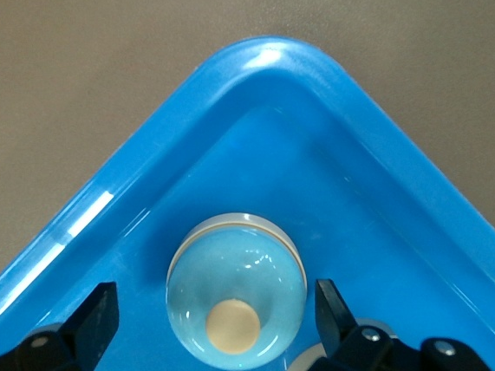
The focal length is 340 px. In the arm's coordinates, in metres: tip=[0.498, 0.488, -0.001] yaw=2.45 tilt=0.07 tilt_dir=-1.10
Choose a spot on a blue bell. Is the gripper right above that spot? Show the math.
Blue bell: pixel (235, 296)
Going straight down, the gripper lands at: (216, 286)
Offset right in the picture ≈ 0.012 m
Offset up in the picture ≈ 0.014 m, ignoring height (the point only appears below the landing spot because of the viewpoint)
Picture right, in the arm's axes = (cos(yaw), sin(yaw)) = (cos(2.45), sin(2.45)) = (-0.770, 0.638)
Picture up, in the arm's axes = (-sin(yaw), cos(yaw)) = (-0.638, -0.770)
Move = offset right · picture right + offset up · picture up = 0.012 · (-0.770, 0.638) + 0.014 · (-0.638, -0.770) = (-0.018, -0.003) m
Goal = tip + move = (0.498, 0.488) + (-0.018, -0.003) = (0.480, 0.485) m
Length of the move = √((-0.018)² + (-0.003)²) = 0.018 m
Lined up (within 0.02 m)? 0.018 < 0.02, so yes
